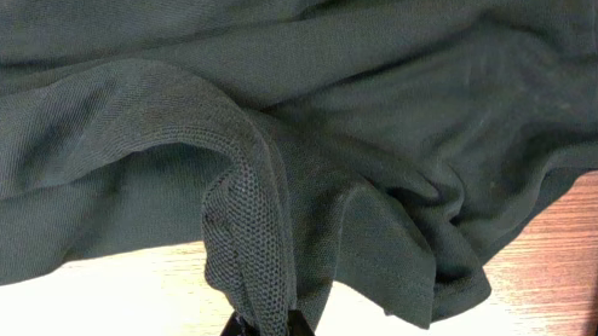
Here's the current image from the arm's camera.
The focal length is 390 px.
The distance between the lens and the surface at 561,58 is 9.0 inches.
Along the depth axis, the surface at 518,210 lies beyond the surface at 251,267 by 5.6 inches.
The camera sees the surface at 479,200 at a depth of 9.0 inches.
